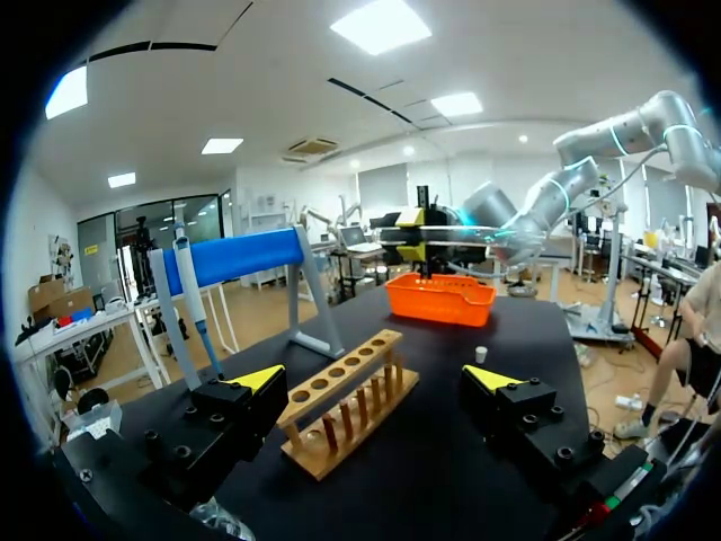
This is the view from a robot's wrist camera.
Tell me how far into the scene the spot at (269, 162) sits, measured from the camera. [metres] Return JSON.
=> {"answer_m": 4.291}
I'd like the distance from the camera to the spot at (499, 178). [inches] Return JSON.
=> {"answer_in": 165.1}
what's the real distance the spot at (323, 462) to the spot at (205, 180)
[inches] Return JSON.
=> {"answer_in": 241.3}
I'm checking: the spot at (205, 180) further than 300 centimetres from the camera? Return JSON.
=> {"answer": true}
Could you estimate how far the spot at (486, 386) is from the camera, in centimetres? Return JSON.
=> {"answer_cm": 8.1}
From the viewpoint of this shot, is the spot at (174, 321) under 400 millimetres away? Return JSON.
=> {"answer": true}
